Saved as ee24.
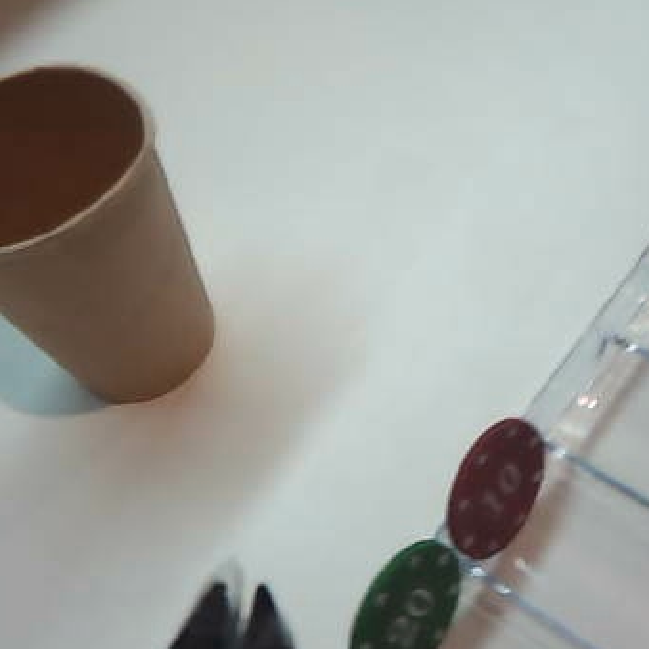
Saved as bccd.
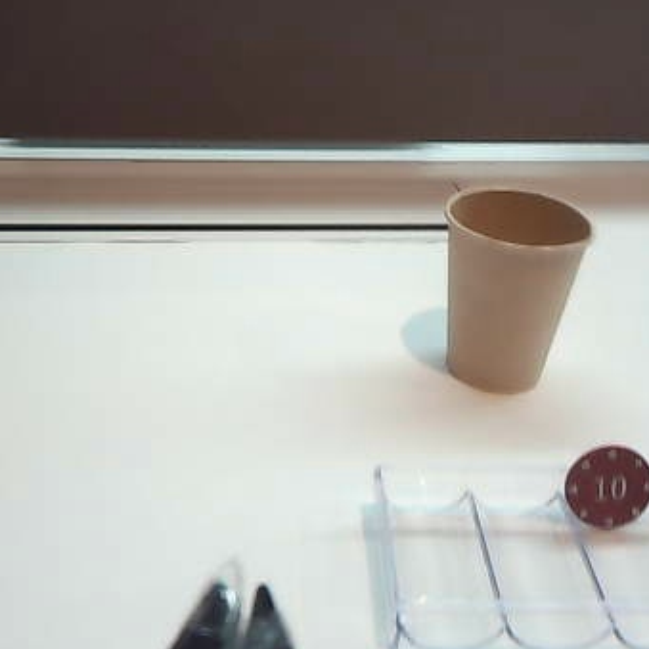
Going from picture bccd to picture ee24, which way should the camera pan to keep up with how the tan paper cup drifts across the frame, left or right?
left

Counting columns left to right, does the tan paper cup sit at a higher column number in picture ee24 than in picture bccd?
no

